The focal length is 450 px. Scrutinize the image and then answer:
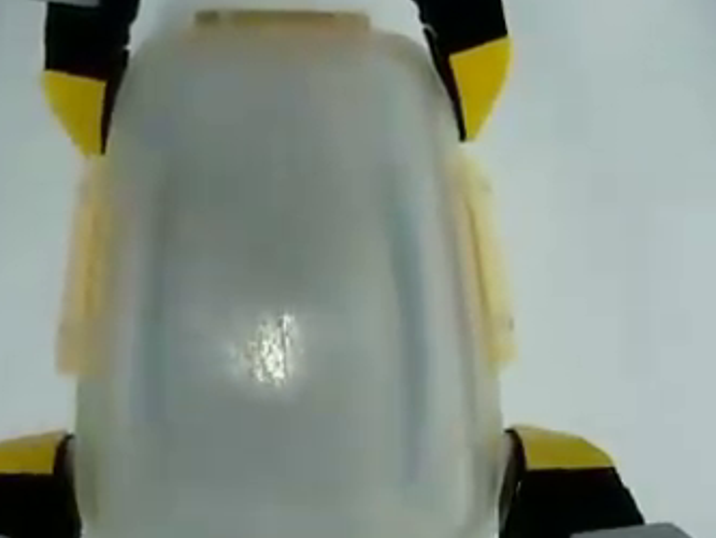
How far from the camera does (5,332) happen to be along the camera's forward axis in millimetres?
154

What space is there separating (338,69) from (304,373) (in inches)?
3.50

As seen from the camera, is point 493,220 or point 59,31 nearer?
point 59,31

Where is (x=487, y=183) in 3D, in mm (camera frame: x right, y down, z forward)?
(65, -41, 219)

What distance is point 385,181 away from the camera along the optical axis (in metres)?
0.13

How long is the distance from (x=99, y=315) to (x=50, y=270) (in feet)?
0.28

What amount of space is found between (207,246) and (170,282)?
0.01m

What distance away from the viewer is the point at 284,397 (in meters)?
0.11

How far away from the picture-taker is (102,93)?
0.12m

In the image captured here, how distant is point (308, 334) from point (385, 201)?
0.139ft

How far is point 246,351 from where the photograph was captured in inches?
4.50

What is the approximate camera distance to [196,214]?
120 millimetres

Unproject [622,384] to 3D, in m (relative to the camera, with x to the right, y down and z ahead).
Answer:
(0.137, 0.061, 0.201)

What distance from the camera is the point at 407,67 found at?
0.13 m

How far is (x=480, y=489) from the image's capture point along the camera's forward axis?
0.11 metres

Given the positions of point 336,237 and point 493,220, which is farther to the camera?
point 493,220

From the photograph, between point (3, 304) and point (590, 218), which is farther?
point (590, 218)
